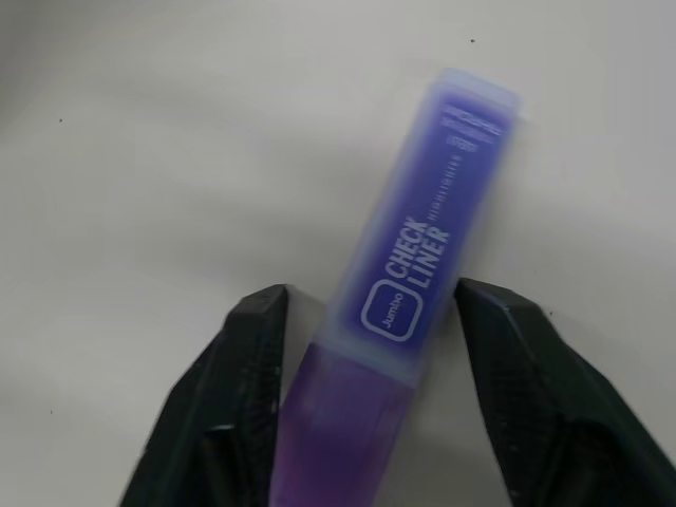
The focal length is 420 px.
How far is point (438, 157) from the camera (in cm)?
10.2
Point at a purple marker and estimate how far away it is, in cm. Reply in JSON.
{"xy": [343, 411], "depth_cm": 8.4}
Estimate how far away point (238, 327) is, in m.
0.074
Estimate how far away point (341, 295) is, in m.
0.090
